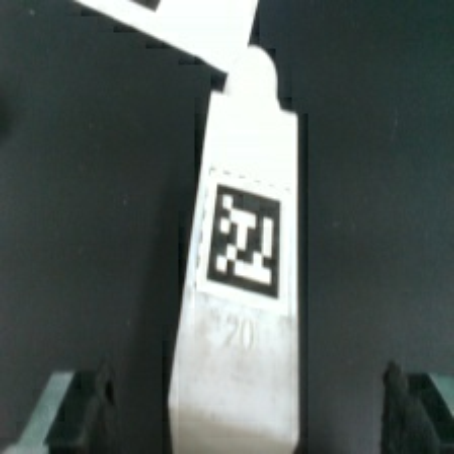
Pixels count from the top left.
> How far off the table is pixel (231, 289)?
Approximately 29 millimeters.
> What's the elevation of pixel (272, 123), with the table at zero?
Approximately 29 millimeters.
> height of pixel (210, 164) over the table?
Approximately 29 millimeters.
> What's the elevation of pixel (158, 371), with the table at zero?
Approximately 0 millimeters.
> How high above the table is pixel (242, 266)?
Approximately 29 millimeters.
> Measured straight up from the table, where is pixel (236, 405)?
Approximately 30 millimeters.
